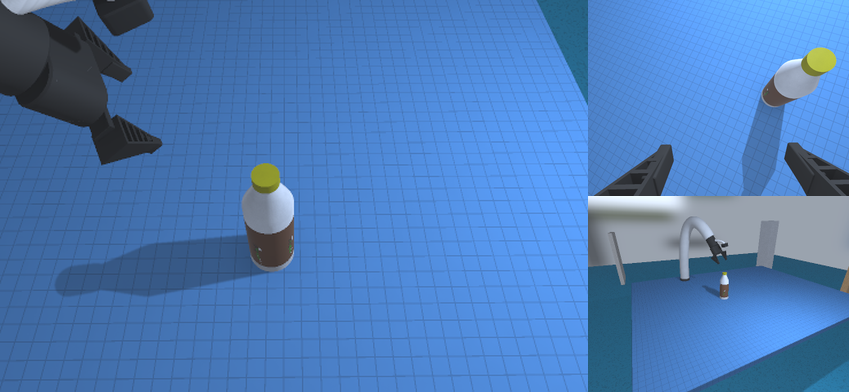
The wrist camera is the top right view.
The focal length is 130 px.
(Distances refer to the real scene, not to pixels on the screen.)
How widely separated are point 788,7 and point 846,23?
15.2cm

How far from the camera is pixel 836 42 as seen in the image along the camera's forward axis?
1.077 ft

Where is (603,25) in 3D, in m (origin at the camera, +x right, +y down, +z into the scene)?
(-0.402, -0.254, 0.444)

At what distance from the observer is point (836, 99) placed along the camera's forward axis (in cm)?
30.2

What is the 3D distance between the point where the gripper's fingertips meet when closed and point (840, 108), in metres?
0.340

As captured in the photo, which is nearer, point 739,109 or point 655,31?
point 739,109

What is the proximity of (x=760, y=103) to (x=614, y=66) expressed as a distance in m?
0.458

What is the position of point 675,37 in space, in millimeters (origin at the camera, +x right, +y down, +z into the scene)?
(-135, -187, 395)

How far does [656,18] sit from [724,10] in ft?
0.730

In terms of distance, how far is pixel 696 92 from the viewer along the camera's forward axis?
0.350 meters

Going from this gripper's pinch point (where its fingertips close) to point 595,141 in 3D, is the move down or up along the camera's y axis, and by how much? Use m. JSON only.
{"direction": "down", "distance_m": 0.081}

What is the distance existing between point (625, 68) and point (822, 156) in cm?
57.7

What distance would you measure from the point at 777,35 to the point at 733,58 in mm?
137

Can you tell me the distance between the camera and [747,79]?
1.113 ft

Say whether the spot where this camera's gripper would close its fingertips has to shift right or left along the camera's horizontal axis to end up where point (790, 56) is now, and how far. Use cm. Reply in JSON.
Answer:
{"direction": "right", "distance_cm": 18.3}

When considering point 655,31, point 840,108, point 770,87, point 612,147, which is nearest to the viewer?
point 770,87

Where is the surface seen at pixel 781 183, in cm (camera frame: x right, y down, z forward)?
(14.0, 19.0, 28.2)

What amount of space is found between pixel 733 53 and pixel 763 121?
0.201 metres

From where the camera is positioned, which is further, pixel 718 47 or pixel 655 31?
pixel 655 31

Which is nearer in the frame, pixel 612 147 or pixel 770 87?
pixel 770 87

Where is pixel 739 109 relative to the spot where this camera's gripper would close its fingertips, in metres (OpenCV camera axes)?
(0.046, -0.013, 0.228)

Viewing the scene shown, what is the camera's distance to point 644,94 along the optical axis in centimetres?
37.0

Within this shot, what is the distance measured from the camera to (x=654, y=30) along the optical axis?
41.1cm

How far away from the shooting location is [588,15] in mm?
462

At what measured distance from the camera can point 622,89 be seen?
38.2 cm

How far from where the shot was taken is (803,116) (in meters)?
0.304

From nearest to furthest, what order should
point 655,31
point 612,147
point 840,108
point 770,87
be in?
point 770,87, point 840,108, point 612,147, point 655,31
